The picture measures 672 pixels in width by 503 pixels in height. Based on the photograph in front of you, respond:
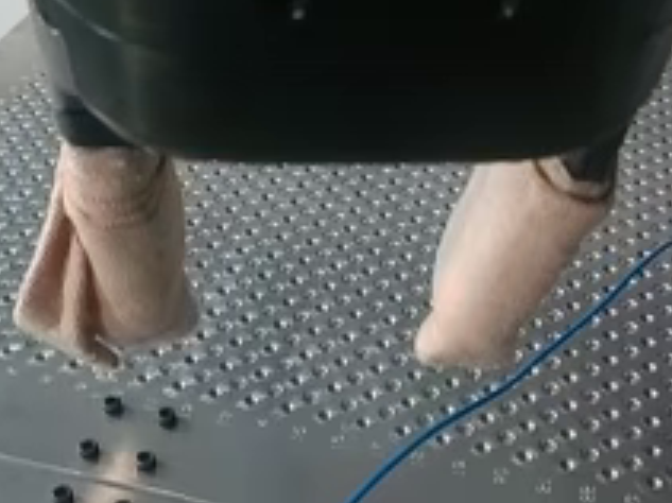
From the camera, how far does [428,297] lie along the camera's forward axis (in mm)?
573

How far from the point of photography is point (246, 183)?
65.8cm

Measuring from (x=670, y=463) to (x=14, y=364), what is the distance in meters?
0.34

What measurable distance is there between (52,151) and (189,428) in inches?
11.17

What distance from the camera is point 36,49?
2.625 ft

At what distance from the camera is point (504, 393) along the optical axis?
0.52m

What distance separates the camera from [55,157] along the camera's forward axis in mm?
676

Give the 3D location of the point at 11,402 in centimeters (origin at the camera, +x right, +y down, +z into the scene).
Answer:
(-16.9, 7.9, 49.2)

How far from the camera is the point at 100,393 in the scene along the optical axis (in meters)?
0.50

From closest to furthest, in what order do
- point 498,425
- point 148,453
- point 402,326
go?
point 148,453, point 498,425, point 402,326

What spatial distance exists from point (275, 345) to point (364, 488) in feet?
0.36

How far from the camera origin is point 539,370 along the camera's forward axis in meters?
0.53

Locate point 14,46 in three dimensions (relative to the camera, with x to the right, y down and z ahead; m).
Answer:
(-0.272, -0.174, 0.802)

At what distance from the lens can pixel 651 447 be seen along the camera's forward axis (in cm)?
49.4

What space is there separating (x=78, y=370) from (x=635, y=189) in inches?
15.29

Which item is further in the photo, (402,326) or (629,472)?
(402,326)

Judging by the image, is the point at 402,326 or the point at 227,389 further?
the point at 402,326

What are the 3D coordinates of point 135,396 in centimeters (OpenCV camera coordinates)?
(-10.5, 7.6, 50.1)

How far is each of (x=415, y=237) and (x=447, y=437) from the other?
0.538 ft

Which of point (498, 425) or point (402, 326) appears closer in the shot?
point (498, 425)

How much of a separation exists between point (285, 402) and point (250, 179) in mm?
206

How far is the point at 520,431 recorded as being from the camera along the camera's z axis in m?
0.50

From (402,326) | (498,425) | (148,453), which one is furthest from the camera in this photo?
(402,326)
